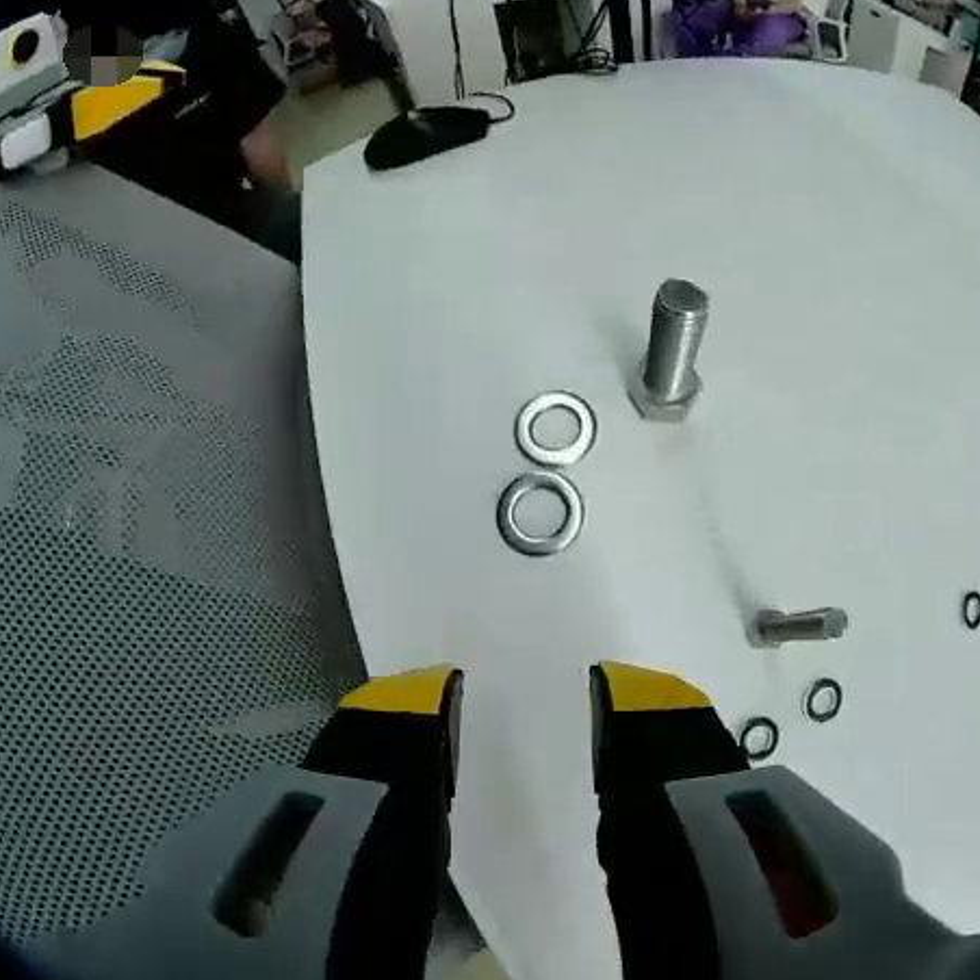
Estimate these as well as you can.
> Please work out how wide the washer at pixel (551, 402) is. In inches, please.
1.4 in
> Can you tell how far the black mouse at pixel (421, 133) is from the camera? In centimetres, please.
30.6 cm
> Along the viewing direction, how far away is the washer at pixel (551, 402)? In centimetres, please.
20.8 cm
